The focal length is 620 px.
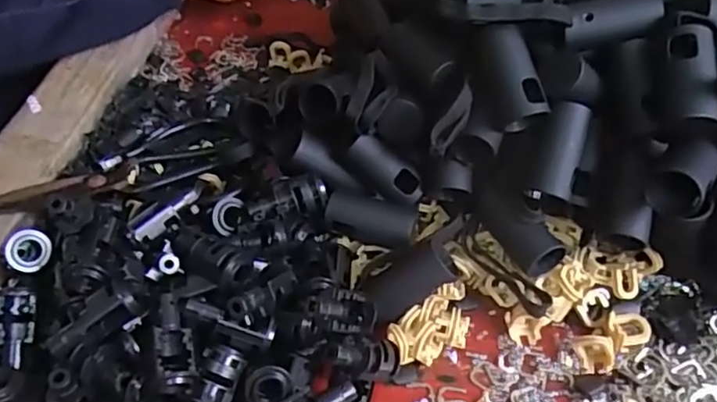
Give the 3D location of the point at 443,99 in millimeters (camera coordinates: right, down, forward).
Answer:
(55, -66, 403)

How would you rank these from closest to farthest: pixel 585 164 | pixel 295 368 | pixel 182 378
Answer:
pixel 182 378
pixel 295 368
pixel 585 164

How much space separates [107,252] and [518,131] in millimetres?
268

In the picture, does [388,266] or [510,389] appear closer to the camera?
[510,389]

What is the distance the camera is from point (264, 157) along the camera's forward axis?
17.72 inches

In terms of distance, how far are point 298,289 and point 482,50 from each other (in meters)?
0.192

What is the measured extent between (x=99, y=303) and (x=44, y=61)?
11.93 inches

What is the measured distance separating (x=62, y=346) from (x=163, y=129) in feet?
0.702

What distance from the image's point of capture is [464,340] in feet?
1.340

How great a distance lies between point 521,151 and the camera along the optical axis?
1.321ft

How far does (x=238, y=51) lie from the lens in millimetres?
629

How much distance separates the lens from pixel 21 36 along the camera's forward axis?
520mm

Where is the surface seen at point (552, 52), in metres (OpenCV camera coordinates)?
(0.123, -0.094, 0.396)

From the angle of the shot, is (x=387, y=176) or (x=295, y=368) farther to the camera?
(x=387, y=176)

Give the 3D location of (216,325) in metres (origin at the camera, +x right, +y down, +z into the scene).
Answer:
(-0.081, 0.071, 0.352)

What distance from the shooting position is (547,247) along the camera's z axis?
1.281ft

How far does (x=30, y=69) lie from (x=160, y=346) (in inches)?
12.93

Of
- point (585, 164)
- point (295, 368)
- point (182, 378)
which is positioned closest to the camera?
point (182, 378)

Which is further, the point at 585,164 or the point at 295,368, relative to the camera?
the point at 585,164

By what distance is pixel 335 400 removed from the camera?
1.143 ft

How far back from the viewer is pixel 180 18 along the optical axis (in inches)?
26.24

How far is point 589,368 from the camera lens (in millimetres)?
393

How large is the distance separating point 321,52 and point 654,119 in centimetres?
32.0
